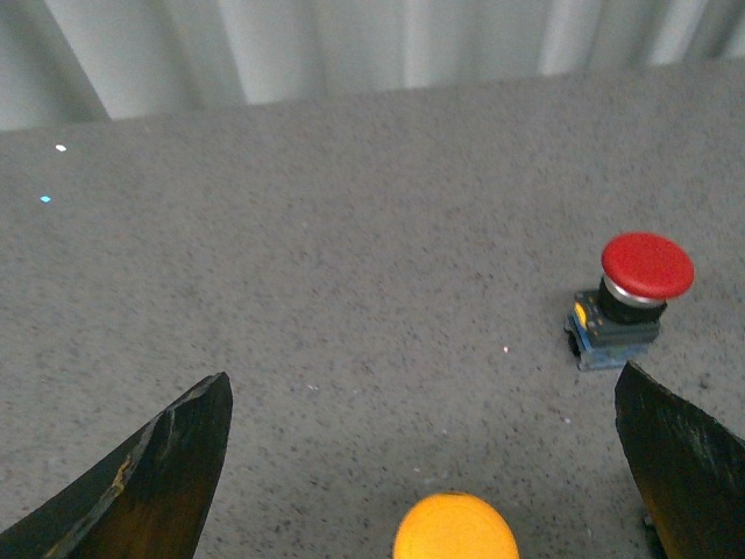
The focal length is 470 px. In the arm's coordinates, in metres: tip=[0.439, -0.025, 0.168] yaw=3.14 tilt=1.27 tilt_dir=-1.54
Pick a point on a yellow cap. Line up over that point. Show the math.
Yellow cap: at (448, 524)
Spot straight below the gripper: (414, 542)
Gap right in the picture ≈ 0.009 m
Gap up in the picture ≈ -0.013 m (measured parallel to the ground, though from here the point appears above the landing spot)
Picture right, in the arm's axes = (cos(yaw), sin(yaw)) = (cos(3.14), sin(3.14)) = (-1.000, 0.002)
Picture up, in the arm's axes = (-sin(yaw), cos(yaw)) = (-0.002, -1.000)
Move = gap right × picture right + gap up × picture up = 0.009 × (-1.000, 0.002) + (-0.013) × (-0.002, -1.000) = (-0.009, 0.013) m
Target = tip + move = (0.439, -0.025) + (-0.009, 0.013) = (0.430, -0.012) m
Length of the move = √((-0.009)² + 0.013²) = 0.016 m
Already lined up (within 0.02 m)? 0.016 < 0.02, so yes
